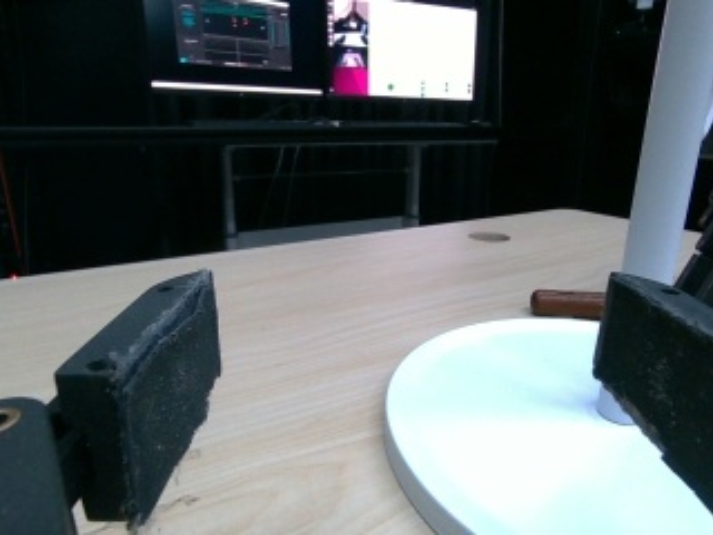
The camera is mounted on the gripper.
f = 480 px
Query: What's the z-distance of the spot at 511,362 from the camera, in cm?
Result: 26.5 cm
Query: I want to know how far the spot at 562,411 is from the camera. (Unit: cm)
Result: 22.2 cm
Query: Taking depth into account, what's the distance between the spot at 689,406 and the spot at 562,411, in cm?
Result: 16.0 cm
